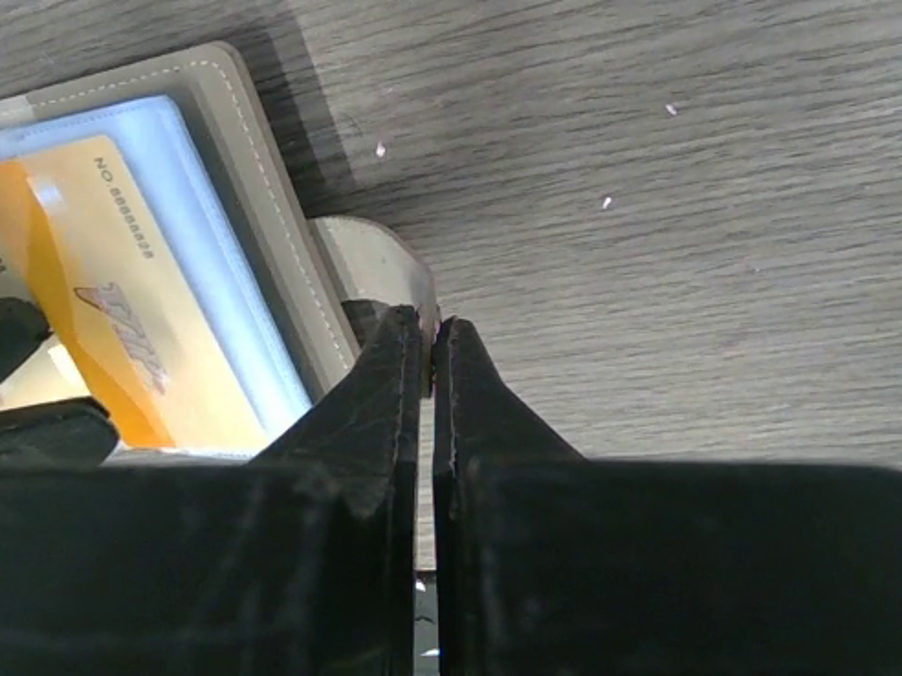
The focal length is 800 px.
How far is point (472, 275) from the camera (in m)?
0.182
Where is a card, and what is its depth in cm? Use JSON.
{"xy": [79, 237], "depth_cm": 18.6}
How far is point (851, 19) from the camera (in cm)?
14.0
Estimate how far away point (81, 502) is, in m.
0.034
